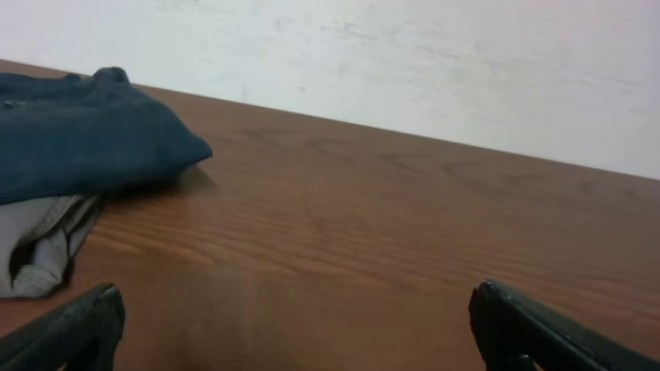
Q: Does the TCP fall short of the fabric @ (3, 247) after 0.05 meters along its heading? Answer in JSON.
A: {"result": true}
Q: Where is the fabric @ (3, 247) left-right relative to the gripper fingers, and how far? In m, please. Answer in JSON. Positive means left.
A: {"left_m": 0.187}
